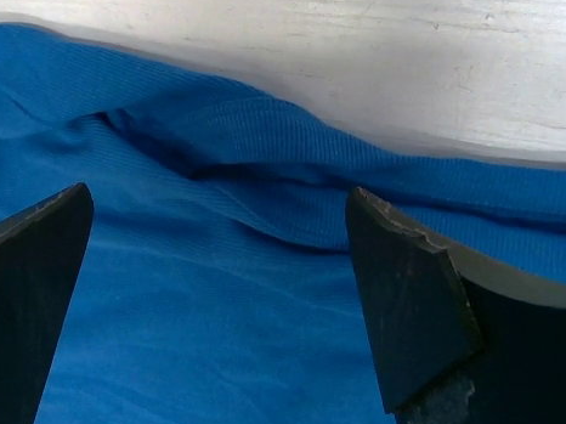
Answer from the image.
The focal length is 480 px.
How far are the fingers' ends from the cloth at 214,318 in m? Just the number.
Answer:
0.109
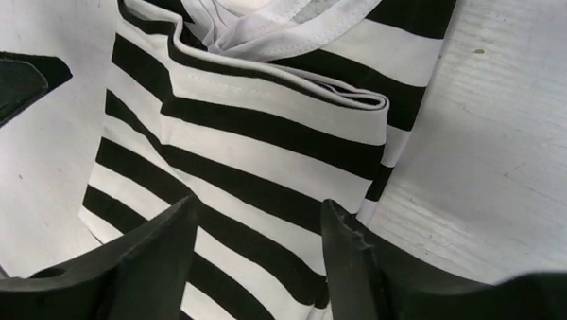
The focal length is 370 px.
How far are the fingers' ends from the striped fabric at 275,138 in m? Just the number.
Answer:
0.055
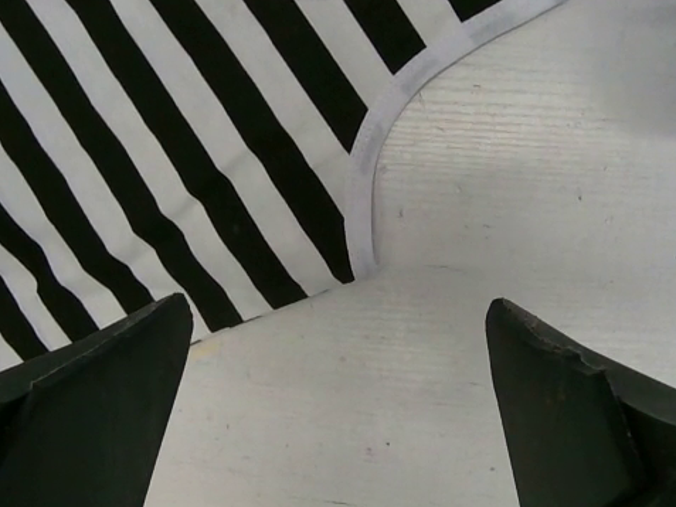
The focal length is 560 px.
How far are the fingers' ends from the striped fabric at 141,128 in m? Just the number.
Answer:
0.196
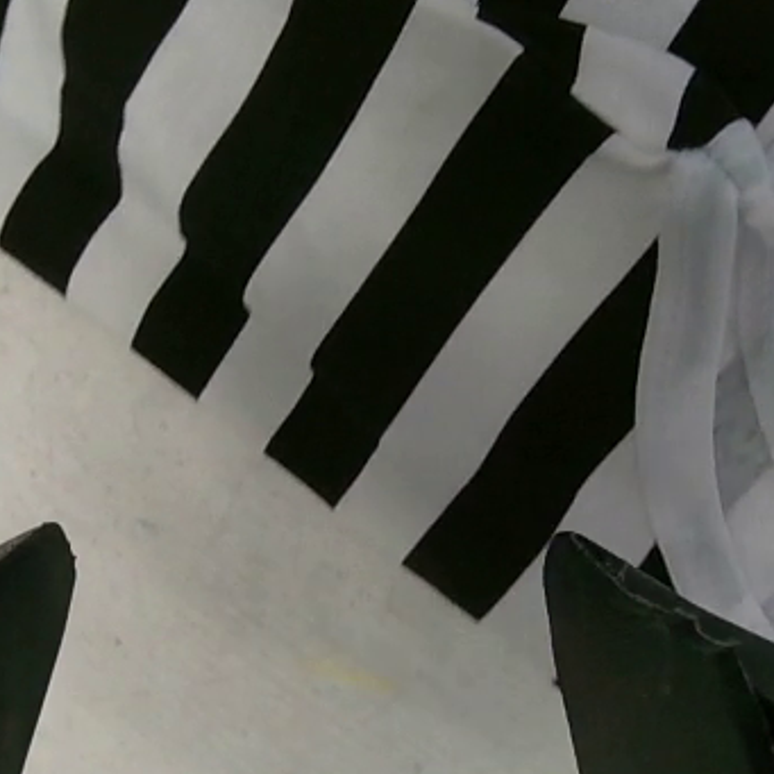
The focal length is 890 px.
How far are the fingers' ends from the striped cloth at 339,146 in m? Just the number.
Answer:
0.081
